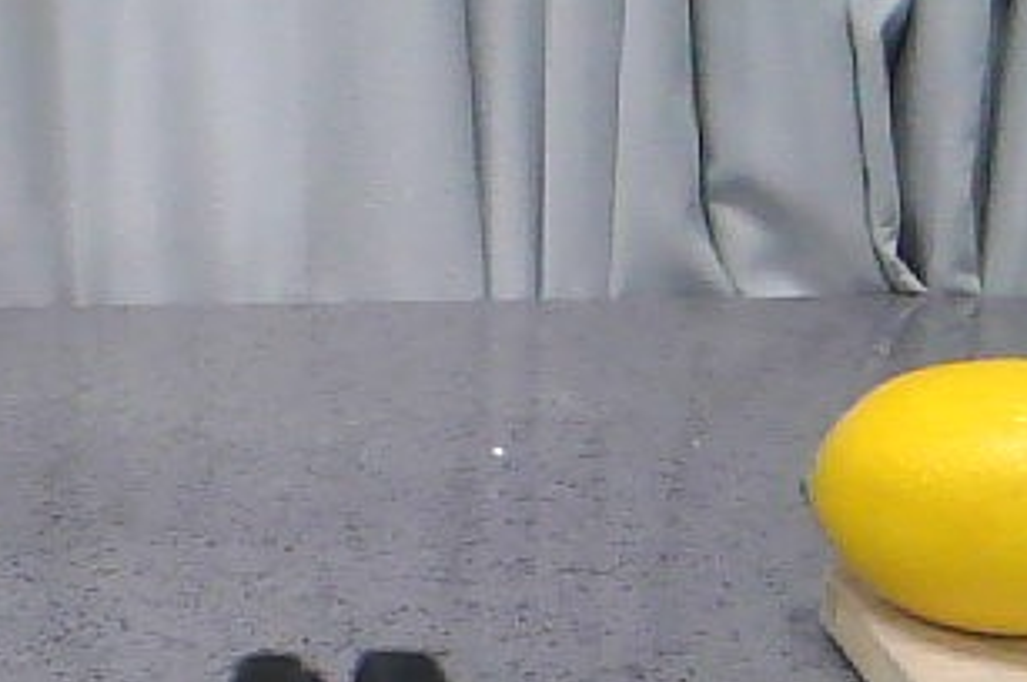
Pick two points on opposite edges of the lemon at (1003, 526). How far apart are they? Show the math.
Physical span ~ 6.5 cm
Edges: (1003, 359), (1003, 633)
Span in the image = 633 - 359 = 274 px
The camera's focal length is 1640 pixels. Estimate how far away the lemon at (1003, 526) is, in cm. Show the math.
Depth = focal length * physical span / span in the image = 1640 * 6.5 / 274 = 38.9 cm
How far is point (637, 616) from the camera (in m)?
0.46
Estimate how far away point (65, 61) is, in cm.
77.0
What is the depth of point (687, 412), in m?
0.63
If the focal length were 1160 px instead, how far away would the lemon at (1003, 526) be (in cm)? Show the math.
Depth = focal length * physical span / span in the image = 1160 * 6.5 / 274 = 27.5 cm
